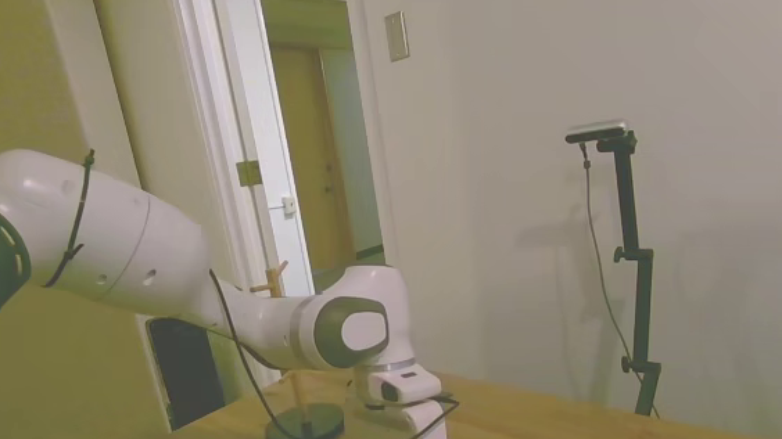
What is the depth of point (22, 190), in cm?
40.7
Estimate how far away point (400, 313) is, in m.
0.71
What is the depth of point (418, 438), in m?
0.66
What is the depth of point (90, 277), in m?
0.45
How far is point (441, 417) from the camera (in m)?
0.68
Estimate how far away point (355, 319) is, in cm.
63.9
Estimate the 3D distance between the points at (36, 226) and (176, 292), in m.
0.12
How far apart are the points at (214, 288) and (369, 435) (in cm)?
29.4
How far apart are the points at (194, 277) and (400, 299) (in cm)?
27.9
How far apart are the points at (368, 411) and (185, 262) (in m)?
0.36
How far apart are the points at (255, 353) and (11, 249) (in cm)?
34.6
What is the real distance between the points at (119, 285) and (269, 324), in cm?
23.3
